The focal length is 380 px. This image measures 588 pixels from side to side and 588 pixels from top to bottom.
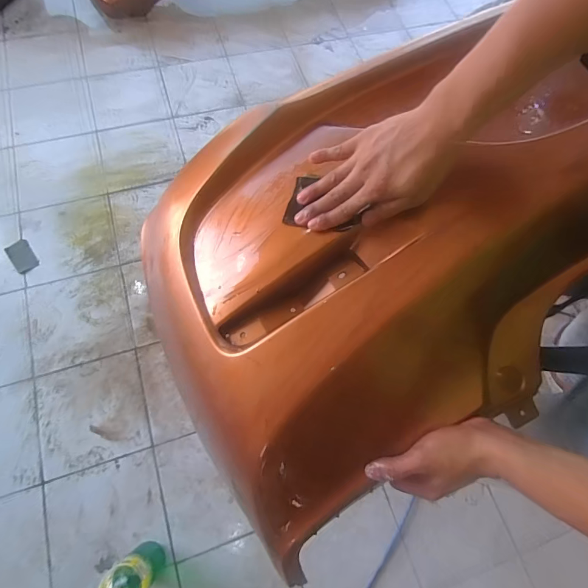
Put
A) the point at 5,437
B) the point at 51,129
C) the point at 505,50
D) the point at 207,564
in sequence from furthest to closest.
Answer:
the point at 51,129, the point at 5,437, the point at 207,564, the point at 505,50

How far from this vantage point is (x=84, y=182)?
1485 mm

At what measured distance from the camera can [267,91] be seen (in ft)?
5.678

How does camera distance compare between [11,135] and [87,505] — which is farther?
[11,135]

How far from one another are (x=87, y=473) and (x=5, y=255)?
842 mm

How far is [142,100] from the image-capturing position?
1.690 metres

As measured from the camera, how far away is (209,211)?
0.501 meters

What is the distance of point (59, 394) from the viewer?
1220 millimetres

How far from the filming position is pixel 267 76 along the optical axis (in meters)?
1.777

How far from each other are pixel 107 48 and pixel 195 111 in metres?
0.696

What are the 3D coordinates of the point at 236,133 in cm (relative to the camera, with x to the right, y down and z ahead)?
(-8.4, -23.5, 55.0)

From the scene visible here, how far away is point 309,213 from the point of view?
421mm

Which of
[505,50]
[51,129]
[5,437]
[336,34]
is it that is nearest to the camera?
[505,50]

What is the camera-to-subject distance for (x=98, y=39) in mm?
1958

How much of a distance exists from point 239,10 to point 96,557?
2634mm

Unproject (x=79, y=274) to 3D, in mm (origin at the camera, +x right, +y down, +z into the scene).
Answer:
(-764, -70, 1362)

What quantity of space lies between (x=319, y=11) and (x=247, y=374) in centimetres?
231.1

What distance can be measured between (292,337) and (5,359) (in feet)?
4.261

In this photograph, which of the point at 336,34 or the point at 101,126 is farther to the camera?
the point at 336,34

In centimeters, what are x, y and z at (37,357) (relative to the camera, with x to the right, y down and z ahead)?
(-84.4, 21.0, 126.5)

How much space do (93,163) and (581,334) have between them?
170.0 cm

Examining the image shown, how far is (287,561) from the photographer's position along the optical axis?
43.5cm
